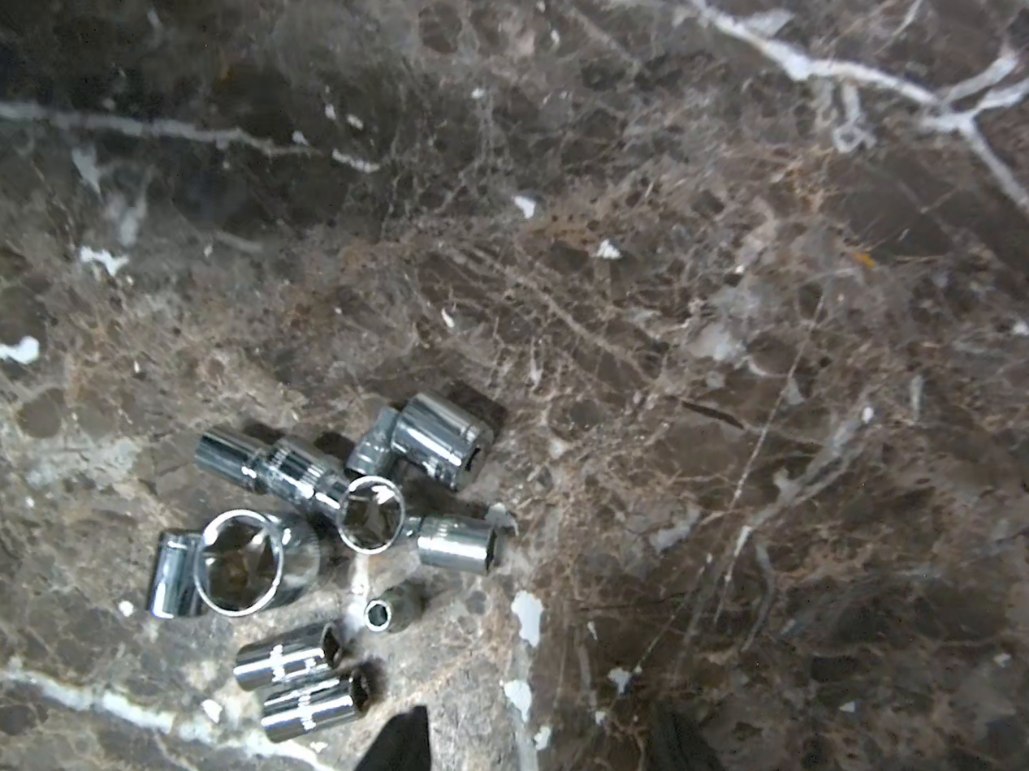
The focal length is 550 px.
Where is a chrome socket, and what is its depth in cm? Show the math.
Pixel: (297, 656)
Edges: (233, 671), (342, 644)
Size in the image = √((342 - 233)² + (671 - 644)²) = 112 px
Real size ≈ 2.9 cm
Distance = focal length × real size / size in the image = 550 × 2.9 / 112 = 14.2 cm
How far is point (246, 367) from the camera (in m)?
0.170
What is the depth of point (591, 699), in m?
0.143
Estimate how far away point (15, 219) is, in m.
0.189
